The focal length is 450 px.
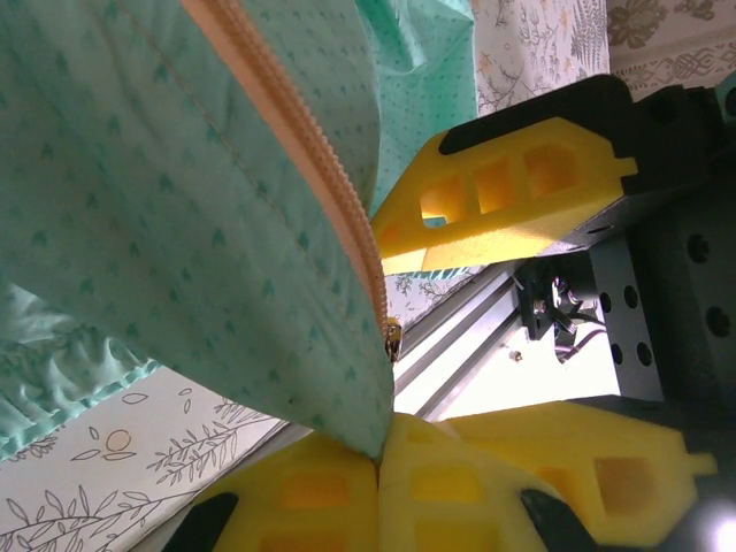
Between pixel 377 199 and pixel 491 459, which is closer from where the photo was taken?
pixel 491 459

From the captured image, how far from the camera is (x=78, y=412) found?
13.7 centimetres

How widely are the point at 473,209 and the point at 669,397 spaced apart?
0.236 feet

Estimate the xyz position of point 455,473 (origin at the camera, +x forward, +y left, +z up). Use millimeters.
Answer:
(70, -13, -31)

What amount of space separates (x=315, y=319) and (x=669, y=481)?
0.070 m

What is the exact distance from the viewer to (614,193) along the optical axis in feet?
0.288

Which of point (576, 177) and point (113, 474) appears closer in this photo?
point (576, 177)

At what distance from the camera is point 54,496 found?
135 millimetres

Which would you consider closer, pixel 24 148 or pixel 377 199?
pixel 24 148

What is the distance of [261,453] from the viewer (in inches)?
7.52

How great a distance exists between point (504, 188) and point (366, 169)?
3.1 centimetres

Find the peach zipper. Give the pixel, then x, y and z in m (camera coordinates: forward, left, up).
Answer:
[301,151], at (0.067, 0.011, 0.019)

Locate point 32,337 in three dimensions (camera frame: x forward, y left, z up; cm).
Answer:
(11.1, 8.5, -1.5)

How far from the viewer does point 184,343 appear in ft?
0.237

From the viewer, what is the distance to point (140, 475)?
153 millimetres

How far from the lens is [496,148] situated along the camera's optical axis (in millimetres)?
96

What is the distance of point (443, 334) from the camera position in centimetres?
29.7

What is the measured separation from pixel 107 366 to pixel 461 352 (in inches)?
9.35
